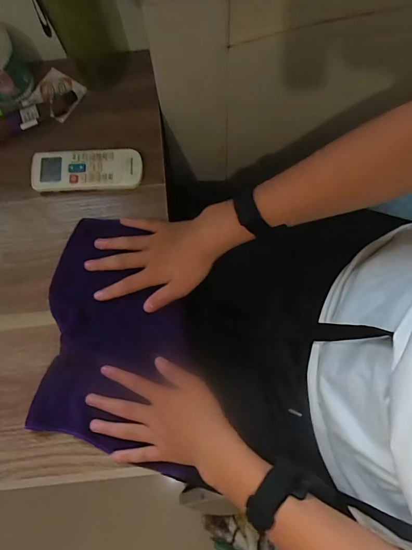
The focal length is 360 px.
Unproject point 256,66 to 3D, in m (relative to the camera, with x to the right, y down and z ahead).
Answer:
(0.070, -0.290, 0.502)

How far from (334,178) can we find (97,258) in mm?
309

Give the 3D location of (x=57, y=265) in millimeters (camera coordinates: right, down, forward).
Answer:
(-197, -13, 479)

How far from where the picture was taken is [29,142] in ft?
1.710

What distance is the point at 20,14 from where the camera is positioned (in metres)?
0.489

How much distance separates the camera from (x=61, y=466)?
44.7 centimetres

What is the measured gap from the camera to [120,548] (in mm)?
1302

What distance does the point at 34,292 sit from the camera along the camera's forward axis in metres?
0.486

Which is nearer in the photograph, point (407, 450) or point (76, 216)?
point (407, 450)

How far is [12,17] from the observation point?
0.493 m

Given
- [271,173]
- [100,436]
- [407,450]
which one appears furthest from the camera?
[271,173]

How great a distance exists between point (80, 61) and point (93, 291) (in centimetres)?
32.9

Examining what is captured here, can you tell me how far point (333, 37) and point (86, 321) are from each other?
49.0cm

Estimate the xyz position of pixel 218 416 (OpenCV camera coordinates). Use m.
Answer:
(0.014, 0.154, 0.393)

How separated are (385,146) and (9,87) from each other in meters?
0.495

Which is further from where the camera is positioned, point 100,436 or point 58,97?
point 58,97

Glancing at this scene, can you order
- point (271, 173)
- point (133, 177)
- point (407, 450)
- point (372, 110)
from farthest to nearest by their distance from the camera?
point (271, 173) → point (372, 110) → point (133, 177) → point (407, 450)

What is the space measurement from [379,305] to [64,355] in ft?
1.216

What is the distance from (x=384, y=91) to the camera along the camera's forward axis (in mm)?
550

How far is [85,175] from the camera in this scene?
49.8cm

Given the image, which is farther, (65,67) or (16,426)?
(65,67)

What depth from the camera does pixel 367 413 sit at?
0.330 m

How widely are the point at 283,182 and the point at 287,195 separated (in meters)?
0.014
